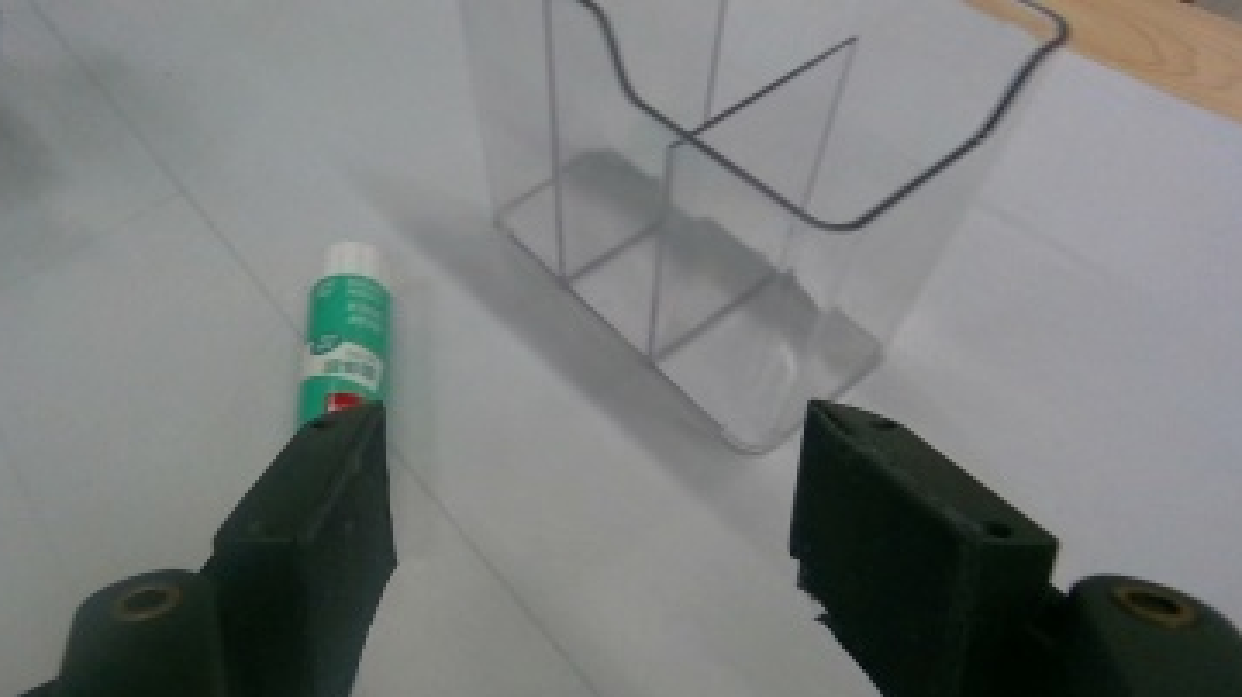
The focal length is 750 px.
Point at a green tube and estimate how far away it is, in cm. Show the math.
Location: (346, 350)
Opposite edges: (309, 330), (388, 338)
Span in the image = √((388 − 309)² + (338 − 330)²) = 79 px
Real span ≈ 2.2 cm
Distance = focal length × real span ÷ span in the image = 750 × 2.2 ÷ 79 = 20.9 cm
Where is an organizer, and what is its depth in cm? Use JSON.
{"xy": [653, 129], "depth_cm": 15.6}
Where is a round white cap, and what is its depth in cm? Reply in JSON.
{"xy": [353, 257], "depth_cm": 22.6}
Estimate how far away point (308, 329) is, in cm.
21.7
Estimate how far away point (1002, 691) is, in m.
0.07
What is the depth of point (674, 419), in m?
0.22
